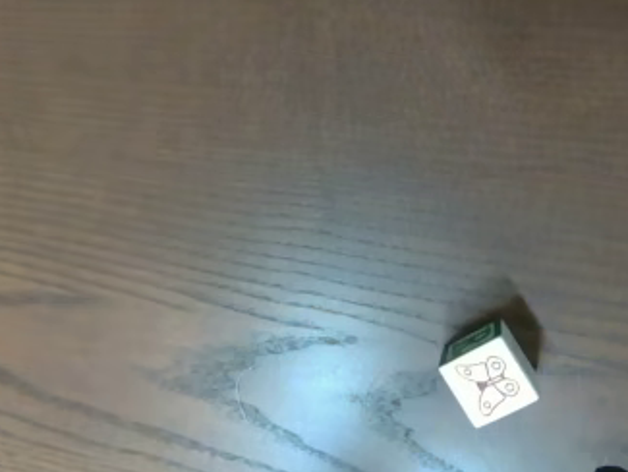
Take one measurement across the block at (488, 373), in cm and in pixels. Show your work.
Physical size ≈ 3.3 cm
Edges: (452, 392), (525, 356)
Size in the image = sqrt((525 - 452)^2 + (392 - 356)^2) = 81 px
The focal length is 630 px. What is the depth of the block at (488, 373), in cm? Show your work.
Distance from the camera = focal length * physical size / size in the image = 630 * 3.3 / 81 = 25.7 cm
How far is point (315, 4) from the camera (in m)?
0.280
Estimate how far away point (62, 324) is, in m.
0.354
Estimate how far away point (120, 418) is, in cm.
35.4
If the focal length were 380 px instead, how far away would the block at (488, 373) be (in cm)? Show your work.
Distance from the camera = focal length * physical size / size in the image = 380 * 3.3 / 81 = 15.5 cm
